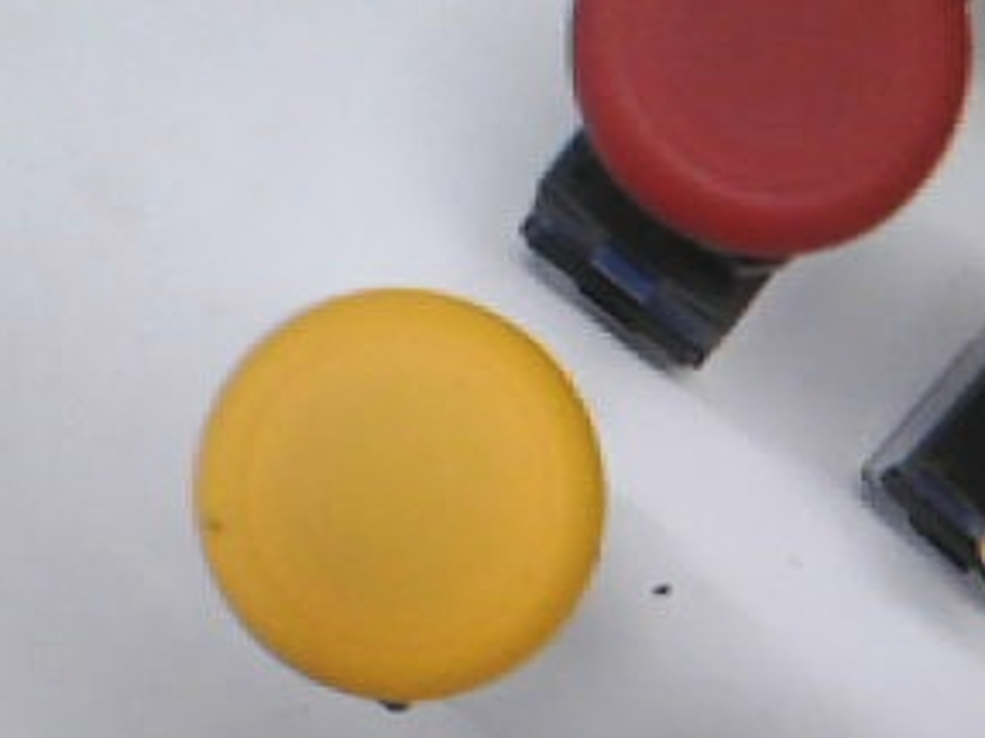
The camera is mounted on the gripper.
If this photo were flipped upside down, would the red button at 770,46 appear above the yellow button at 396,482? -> no
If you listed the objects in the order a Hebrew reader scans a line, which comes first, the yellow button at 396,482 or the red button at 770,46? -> the red button
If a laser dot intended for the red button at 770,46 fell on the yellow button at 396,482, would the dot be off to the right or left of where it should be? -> left
